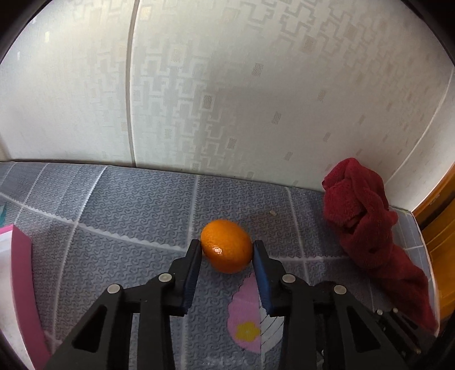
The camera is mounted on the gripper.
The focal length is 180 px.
So how far away from us is the orange in this picture? Use cm.
Answer:
10.6
Width across the orange, please. Use cm.
Answer:
3.0
Depth estimate for the red towel, please. Use cm.
Answer:
13.1
How far does the orange at pixel column 226, row 244 sit from the red towel at pixel column 356, row 204? Use cm.
Answer:
12.6
